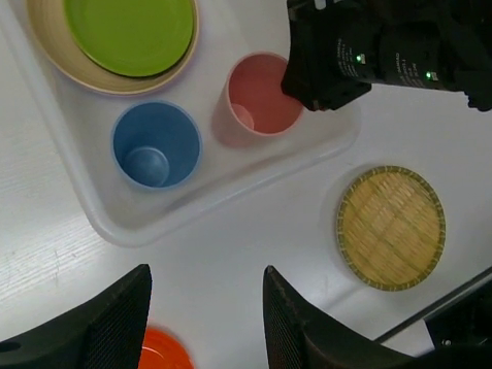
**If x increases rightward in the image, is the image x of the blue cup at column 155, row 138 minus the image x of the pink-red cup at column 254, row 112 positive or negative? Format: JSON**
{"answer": "negative"}

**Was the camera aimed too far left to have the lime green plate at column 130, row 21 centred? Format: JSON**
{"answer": "no"}

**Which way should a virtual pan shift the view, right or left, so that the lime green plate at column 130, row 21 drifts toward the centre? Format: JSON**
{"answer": "left"}

